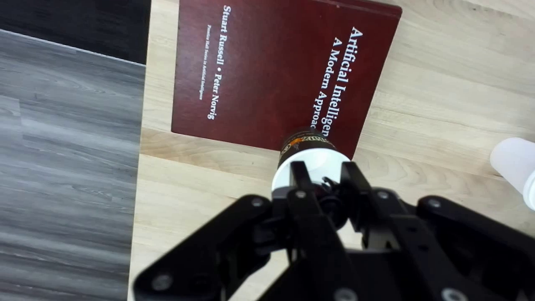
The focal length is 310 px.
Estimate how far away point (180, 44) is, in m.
0.352
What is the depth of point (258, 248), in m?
0.120
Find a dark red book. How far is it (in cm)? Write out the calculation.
Location: (281, 59)
Edge pixels: (176, 59), (377, 81)
Size in the image = sqrt((377 - 176)^2 + (81 - 59)^2) = 202 px
Physical size ≈ 23.9 cm
Depth = focal length * physical size / size in the image = 310 * 23.9 / 202 = 36.7 cm
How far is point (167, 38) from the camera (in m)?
0.384
